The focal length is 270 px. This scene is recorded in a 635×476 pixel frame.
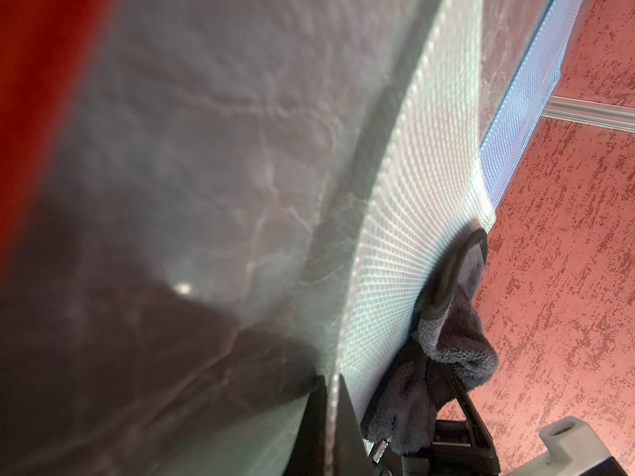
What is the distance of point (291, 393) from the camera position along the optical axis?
0.08 m

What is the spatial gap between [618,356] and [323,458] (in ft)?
2.70

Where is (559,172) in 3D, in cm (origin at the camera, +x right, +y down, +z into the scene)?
(58.5, -14.8, 61.4)

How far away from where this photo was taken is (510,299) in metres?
0.64

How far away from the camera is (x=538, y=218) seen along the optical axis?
24.75 inches

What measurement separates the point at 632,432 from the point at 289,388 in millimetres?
860

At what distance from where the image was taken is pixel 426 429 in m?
0.21

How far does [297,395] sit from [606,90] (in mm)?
821

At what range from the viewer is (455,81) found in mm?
80

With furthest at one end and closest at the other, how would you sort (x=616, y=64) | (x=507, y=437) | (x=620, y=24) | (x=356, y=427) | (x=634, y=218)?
(x=507, y=437) > (x=634, y=218) > (x=616, y=64) > (x=620, y=24) > (x=356, y=427)

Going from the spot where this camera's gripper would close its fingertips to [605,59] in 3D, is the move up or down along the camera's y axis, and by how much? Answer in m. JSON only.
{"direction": "up", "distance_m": 0.356}

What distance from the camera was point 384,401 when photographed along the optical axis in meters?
0.21

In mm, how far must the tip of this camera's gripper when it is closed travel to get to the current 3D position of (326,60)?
93

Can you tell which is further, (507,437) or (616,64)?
(507,437)

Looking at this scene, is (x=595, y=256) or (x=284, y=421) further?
(x=595, y=256)

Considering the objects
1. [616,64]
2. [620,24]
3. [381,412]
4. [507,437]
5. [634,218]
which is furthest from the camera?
[507,437]

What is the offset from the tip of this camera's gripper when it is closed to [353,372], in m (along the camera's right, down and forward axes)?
(0.013, 0.010, 0.030)

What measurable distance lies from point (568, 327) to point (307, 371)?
78.1 centimetres

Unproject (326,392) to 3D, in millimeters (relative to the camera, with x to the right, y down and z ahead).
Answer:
(3, 45, 83)

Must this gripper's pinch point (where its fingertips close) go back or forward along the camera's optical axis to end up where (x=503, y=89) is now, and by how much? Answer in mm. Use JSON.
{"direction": "forward", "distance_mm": 44}

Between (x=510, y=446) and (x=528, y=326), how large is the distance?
27.3 cm

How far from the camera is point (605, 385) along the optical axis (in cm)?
54.6

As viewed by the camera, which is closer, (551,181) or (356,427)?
(356,427)

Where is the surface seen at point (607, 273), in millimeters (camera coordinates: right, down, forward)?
(641, 72, 557)

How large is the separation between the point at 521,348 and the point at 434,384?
56.9cm

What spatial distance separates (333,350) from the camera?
9.2cm

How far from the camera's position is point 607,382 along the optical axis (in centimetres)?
54.5
